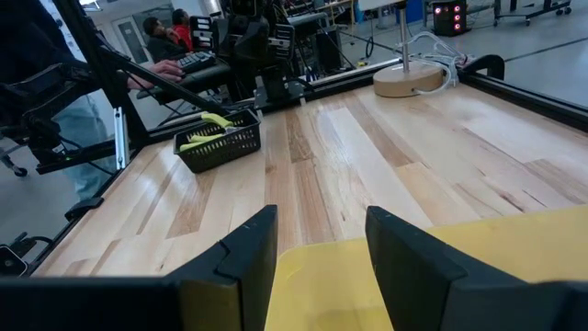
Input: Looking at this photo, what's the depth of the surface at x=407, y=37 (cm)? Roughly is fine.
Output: Roughly 60 centimeters.
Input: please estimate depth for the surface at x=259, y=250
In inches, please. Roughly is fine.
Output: Roughly 3 inches.
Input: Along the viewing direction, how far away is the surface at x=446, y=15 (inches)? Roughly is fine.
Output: Roughly 192 inches.
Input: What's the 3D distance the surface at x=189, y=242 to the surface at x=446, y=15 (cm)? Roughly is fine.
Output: Roughly 584 centimeters.
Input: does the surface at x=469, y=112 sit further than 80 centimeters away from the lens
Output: No.
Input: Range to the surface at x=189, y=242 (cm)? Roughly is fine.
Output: Roughly 36 centimeters.
